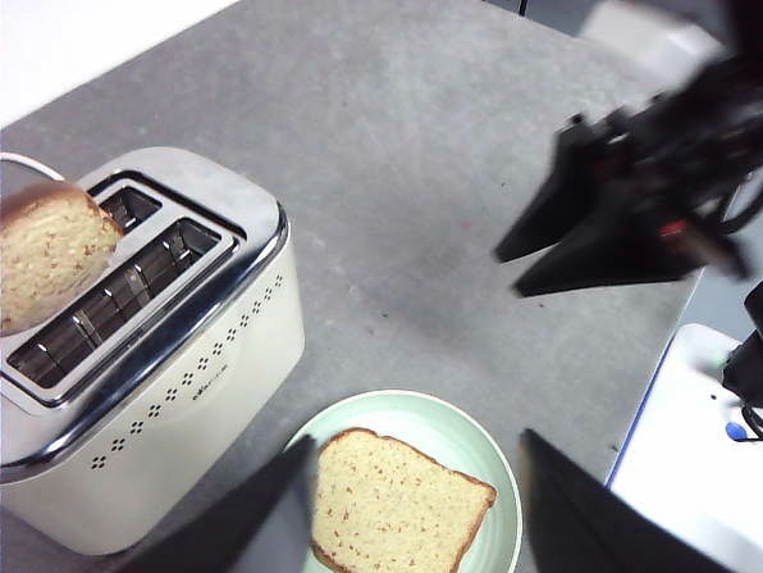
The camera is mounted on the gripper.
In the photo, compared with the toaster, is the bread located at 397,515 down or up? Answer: down
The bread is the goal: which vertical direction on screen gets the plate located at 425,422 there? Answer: down
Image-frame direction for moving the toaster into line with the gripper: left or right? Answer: right
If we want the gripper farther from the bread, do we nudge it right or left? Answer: right
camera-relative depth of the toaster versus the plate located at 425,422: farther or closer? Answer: closer
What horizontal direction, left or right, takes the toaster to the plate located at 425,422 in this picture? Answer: right
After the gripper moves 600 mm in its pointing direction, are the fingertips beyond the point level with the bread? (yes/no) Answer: yes
